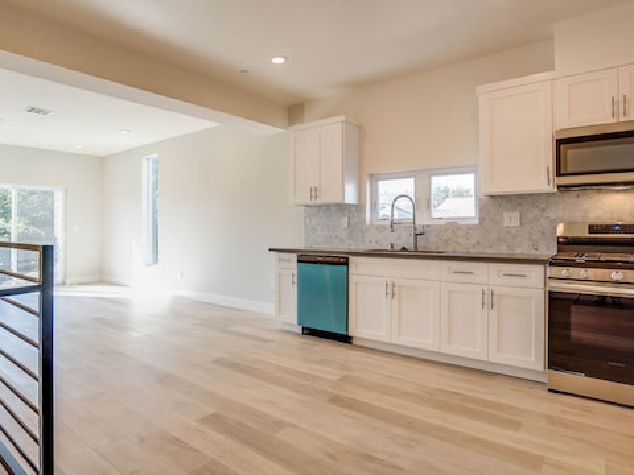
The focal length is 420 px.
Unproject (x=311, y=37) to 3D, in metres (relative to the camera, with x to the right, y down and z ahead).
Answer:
(-0.06, -1.67, 3.48)

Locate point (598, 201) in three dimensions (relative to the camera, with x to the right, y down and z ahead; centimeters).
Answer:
(219, -28, 338)

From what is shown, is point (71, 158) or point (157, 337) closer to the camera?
point (157, 337)

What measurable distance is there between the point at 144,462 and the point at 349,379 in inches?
63.0

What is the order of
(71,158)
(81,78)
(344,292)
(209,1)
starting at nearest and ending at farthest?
(209,1) → (81,78) → (344,292) → (71,158)

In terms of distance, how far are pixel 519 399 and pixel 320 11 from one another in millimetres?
3063

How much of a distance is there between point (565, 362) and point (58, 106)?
19.9ft

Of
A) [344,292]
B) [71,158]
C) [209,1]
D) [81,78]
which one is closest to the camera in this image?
[209,1]

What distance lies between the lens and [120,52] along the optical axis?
357 centimetres

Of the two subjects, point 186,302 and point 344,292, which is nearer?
point 344,292

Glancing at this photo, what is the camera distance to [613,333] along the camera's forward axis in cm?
281

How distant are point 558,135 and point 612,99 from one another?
1.27 feet

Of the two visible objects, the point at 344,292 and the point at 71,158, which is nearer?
the point at 344,292

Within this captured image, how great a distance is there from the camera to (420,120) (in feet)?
14.1

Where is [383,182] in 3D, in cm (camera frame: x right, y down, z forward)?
(73, -61, 467)

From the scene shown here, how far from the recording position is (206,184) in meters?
6.47

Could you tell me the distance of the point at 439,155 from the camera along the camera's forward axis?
4.16m

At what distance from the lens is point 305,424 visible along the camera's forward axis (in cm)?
245

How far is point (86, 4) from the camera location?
9.45 ft

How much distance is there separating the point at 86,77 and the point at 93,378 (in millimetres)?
2454

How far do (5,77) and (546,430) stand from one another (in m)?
5.59

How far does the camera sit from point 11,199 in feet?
24.4

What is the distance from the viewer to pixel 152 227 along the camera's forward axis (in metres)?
7.78
